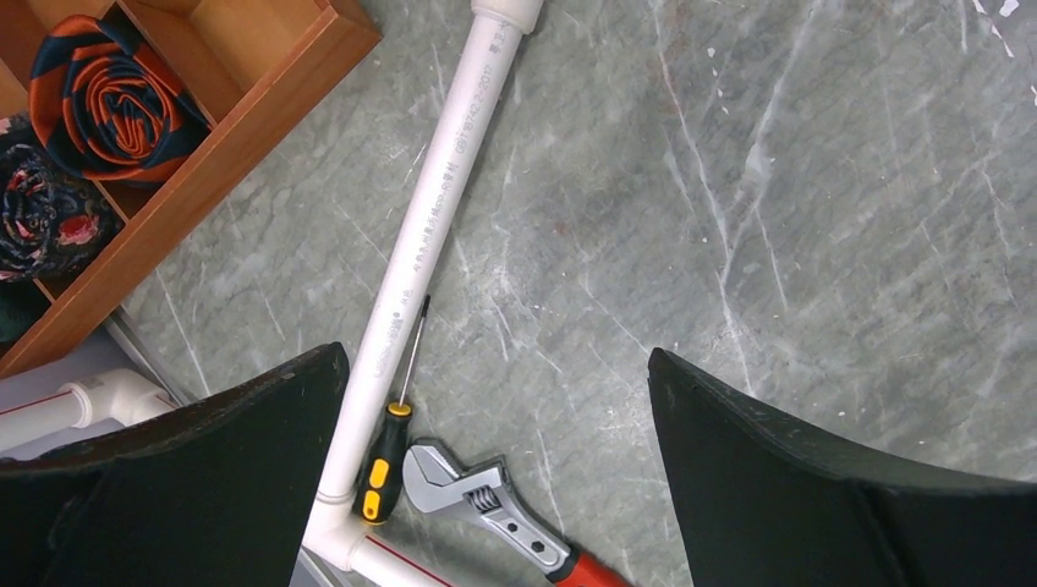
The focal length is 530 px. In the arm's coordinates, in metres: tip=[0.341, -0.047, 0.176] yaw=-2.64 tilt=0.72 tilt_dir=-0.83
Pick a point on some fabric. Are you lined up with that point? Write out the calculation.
Fabric: at (120, 125)
Where the gripper would land if lowered vertically: (564, 274)
Error right in the picture ≈ -0.245 m
Error up in the picture ≈ 0.081 m
Picture right, in the arm's axes = (cos(yaw), sin(yaw)) = (cos(-2.64), sin(-2.64)) = (-0.877, -0.481)
Picture up, in the arm's axes = (-sin(yaw), cos(yaw)) = (0.481, -0.877)
Move = error right × picture right + error up × picture up = -0.245 × (-0.877, -0.481) + 0.081 × (0.481, -0.877) = (0.254, 0.047) m
New position = tip + move = (0.341, -0.047) + (0.254, 0.047) = (0.595, 0.000) m
Distance to move = √(0.254² + 0.047²) = 0.258 m
Lined up (within 0.02 m)? 0.258 ≥ 0.02, so no
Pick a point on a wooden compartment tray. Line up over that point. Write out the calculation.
Wooden compartment tray: at (261, 54)
Where the gripper would land if lowered vertically: (564, 274)
Error right in the picture ≈ -0.180 m
Error up in the picture ≈ 0.125 m
Picture right, in the arm's axes = (cos(yaw), sin(yaw)) = (cos(-2.64), sin(-2.64)) = (-0.877, -0.481)
Picture up, in the arm's axes = (-sin(yaw), cos(yaw)) = (0.481, -0.877)
Move = error right × picture right + error up × picture up = -0.180 × (-0.877, -0.481) + 0.125 × (0.481, -0.877) = (0.218, -0.023) m
New position = tip + move = (0.341, -0.047) + (0.218, -0.023) = (0.559, -0.070) m
Distance to move = √(0.218² + (-0.023)²) = 0.219 m
Already lined up (within 0.02 m)? 0.219 ≥ 0.02, so no
